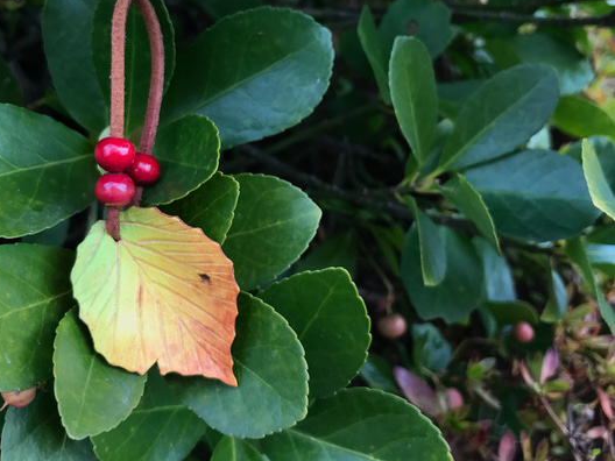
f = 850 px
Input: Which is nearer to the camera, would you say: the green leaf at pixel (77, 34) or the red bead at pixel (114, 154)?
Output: the red bead
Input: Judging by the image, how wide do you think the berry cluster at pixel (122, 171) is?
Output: 0.024 m
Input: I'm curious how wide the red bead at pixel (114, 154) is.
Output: 0.014 m
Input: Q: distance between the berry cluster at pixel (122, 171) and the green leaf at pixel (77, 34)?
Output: 0.083 m
